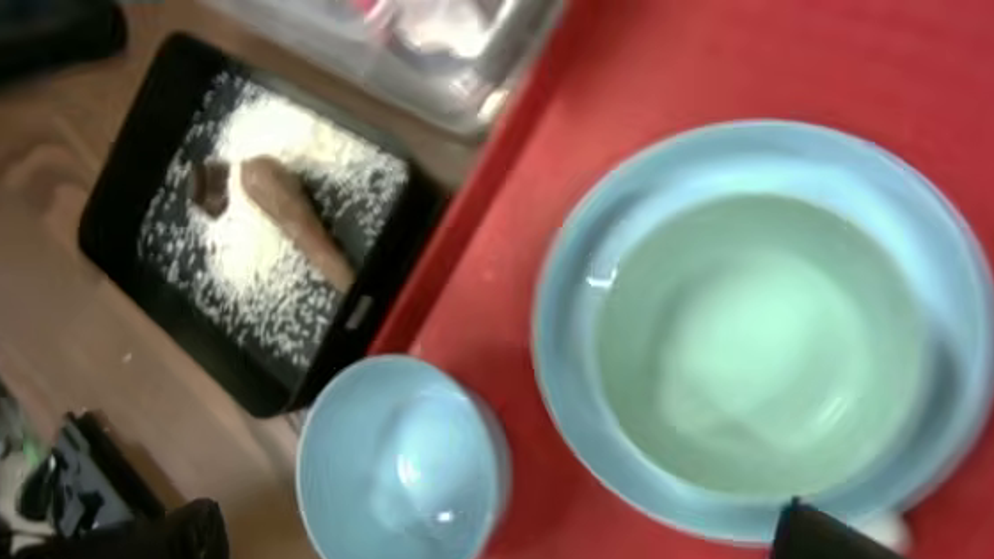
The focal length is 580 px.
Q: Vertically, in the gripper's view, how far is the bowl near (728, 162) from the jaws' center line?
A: Up 1 in.
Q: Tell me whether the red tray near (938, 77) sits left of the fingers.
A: Nope.
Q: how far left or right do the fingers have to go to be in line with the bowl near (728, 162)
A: Right 4 in.
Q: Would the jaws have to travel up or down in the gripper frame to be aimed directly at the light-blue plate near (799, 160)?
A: Up.
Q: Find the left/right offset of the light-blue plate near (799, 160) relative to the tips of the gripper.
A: Right 5 in.
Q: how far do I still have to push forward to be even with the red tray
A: Around 8 in.
